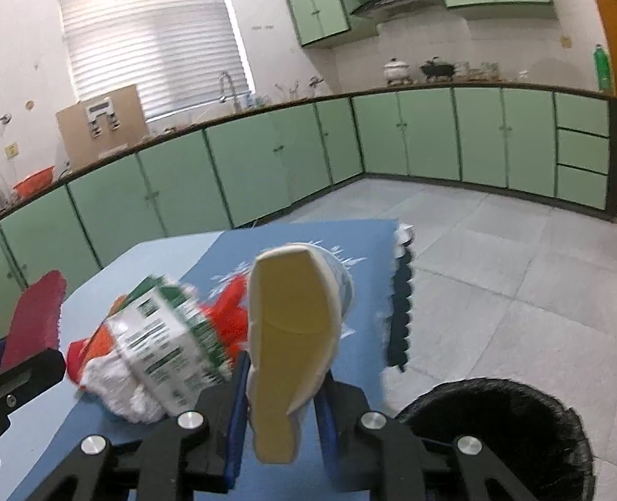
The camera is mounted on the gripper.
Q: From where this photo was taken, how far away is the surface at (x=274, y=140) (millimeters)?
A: roughly 2084mm
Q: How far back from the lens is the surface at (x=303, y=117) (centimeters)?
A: roughly 220.2cm
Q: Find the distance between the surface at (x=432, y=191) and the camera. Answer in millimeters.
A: roughly 2133mm
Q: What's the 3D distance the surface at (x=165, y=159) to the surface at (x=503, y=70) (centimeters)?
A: roughly 246.6cm
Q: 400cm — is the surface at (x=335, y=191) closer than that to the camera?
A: yes
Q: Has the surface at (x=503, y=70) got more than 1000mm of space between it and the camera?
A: yes
